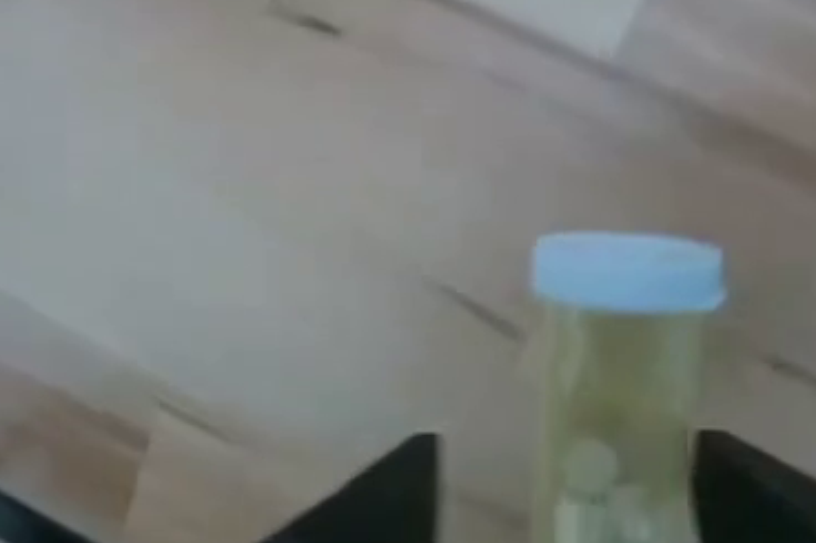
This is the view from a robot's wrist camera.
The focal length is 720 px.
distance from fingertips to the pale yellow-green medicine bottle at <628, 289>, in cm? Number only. 2.8
